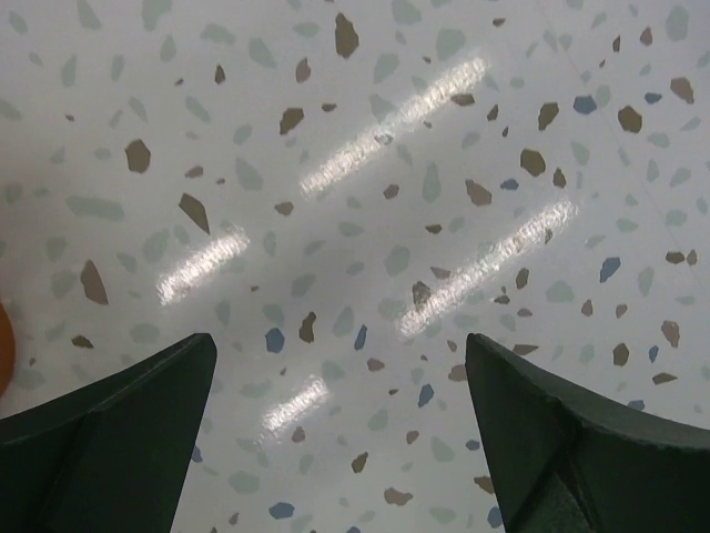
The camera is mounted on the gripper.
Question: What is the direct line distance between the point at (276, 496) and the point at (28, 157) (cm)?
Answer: Around 25.4 cm.

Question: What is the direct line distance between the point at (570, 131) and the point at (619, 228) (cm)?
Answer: Around 7.2 cm.

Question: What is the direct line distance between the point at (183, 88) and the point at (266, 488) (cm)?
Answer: Around 25.2 cm.

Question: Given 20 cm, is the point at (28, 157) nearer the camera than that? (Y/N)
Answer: N.

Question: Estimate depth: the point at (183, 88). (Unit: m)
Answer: Around 0.248 m.

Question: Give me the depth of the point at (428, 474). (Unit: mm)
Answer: Around 289 mm.

